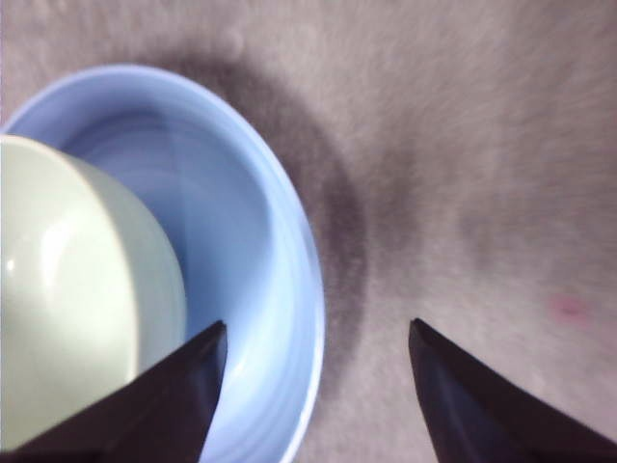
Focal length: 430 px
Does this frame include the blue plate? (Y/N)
Y
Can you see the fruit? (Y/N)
N
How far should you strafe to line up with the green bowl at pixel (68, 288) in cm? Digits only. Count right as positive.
-12.0
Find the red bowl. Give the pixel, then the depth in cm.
not in frame
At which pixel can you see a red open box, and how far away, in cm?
red open box not found
